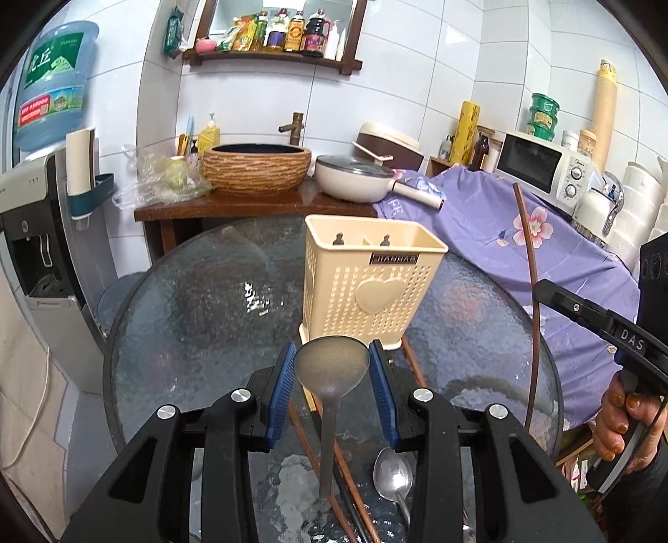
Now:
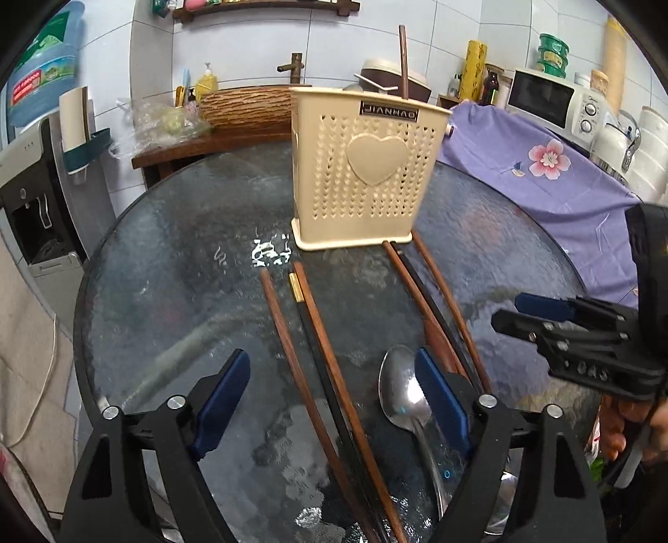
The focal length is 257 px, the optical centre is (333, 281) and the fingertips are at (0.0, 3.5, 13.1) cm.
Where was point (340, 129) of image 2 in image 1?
[351, 276]
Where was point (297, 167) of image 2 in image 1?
[311, 297]
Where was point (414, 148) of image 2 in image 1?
[411, 283]
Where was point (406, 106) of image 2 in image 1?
[409, 253]
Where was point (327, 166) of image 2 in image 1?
[338, 303]
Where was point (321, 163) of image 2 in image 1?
[333, 302]
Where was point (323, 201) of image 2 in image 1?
[331, 326]
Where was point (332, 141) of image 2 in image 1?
[343, 285]
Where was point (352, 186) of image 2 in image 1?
[356, 315]
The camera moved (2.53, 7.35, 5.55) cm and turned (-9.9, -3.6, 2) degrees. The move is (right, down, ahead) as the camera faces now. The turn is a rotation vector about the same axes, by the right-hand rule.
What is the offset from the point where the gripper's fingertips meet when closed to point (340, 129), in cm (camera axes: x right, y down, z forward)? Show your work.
Same point in image 1: (351, 276)
Lens distortion: too large to triangulate
Depth ≈ 17.5 cm
Right of the camera ≈ 0.5 cm
Down from the camera ≈ -11.8 cm
From the fingertips = (right, down, depth) - fingertips = (0.5, -11.8, 17.5) - (0.0, 3.5, 13.1) = (0.5, -15.3, 4.4) cm
If I closed now, would that point be between the fingertips? no
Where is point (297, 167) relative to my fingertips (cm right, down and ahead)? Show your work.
Same point in image 1: (311, 297)
Lens distortion: too large to triangulate
Depth ≈ 20.2 cm
Right of the camera ≈ -3.1 cm
Down from the camera ≈ -9.7 cm
From the fingertips = (right, down, depth) - fingertips = (-3.1, -9.7, 20.2) - (0.0, 3.5, 13.1) = (-3.1, -13.2, 7.1) cm
If I closed now, would that point be between the fingertips? no
